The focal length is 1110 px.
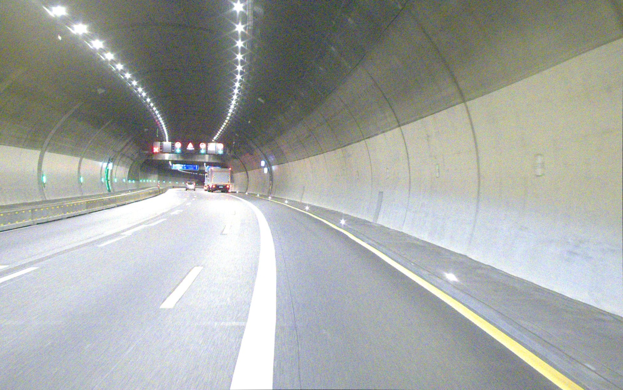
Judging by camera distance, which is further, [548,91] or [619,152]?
[548,91]

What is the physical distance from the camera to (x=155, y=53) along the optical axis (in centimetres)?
5859

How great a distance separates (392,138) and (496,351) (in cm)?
2624

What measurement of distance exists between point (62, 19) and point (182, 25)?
8295 mm

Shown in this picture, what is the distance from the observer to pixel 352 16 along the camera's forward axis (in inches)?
1099

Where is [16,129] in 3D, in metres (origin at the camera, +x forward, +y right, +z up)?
(54.42, -14.36, 3.00)

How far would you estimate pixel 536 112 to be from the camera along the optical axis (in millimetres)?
16906

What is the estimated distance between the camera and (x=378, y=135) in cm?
3959

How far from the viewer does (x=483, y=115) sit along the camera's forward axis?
2110 cm

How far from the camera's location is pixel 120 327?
444 inches

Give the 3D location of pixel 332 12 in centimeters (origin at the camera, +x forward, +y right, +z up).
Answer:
(2968, 62, 473)

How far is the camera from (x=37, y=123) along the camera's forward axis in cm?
5861

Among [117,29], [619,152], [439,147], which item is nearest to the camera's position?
[619,152]

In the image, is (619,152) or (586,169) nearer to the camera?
(619,152)

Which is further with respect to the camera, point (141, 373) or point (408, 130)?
point (408, 130)

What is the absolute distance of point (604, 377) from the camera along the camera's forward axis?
28.2ft

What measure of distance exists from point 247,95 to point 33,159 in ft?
63.5

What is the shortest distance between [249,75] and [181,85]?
1860cm

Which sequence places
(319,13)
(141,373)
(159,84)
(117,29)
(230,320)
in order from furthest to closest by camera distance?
(159,84)
(117,29)
(319,13)
(230,320)
(141,373)

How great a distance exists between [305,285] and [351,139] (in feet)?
110

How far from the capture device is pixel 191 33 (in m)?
50.6

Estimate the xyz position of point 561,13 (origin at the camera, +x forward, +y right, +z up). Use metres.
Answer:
(13.70, 3.11, 2.17)

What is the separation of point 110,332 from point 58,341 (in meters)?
0.66
